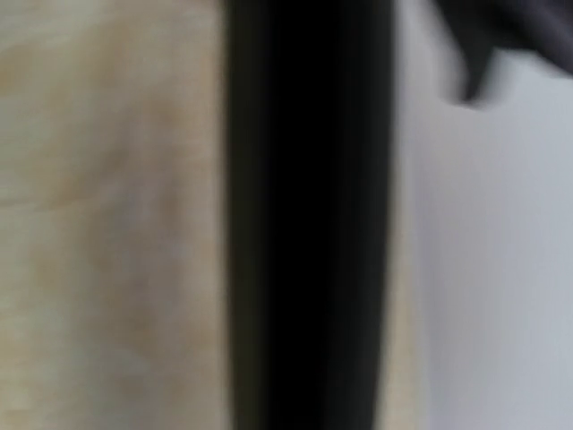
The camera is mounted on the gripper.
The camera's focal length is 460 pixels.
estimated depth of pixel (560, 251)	49.5 centimeters
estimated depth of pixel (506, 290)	53.2 centimeters
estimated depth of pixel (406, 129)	62.9 centimeters
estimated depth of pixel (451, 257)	58.0 centimeters
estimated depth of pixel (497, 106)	54.9 centimeters
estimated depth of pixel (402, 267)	56.6 centimeters
